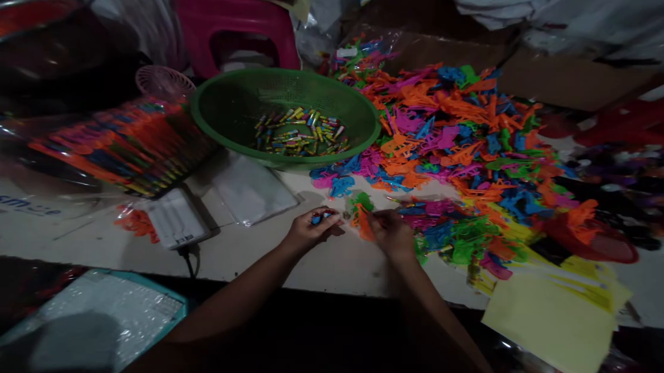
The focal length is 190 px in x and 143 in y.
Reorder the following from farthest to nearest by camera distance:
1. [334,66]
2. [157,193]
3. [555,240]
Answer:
[334,66] → [555,240] → [157,193]

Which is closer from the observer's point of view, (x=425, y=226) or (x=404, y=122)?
(x=425, y=226)

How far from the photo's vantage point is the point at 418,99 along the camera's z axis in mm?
440

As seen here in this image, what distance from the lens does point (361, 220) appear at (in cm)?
36.3

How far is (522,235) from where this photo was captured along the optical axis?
17.03 inches

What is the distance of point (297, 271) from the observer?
321 mm

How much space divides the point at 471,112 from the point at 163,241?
66.2 centimetres

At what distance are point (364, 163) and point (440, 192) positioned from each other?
218mm

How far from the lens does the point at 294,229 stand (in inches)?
12.39

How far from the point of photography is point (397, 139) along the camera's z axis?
436 millimetres

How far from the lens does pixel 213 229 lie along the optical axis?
346 mm

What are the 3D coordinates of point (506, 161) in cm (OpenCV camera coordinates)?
(38.0, -7.1, 43.1)

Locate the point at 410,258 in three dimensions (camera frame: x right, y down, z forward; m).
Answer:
(0.119, 0.146, 0.283)

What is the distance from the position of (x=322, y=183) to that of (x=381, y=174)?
157mm

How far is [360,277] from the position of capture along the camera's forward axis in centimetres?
33.2

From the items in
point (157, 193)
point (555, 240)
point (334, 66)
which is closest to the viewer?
point (157, 193)

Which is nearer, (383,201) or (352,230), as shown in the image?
(352,230)

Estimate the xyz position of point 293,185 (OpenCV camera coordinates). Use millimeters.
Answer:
(-88, -2, 438)

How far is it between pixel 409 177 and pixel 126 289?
75.5 cm

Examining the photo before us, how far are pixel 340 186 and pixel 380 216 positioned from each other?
136 millimetres

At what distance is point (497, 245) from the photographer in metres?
0.386

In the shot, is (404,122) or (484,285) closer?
(484,285)

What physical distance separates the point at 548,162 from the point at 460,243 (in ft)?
0.988
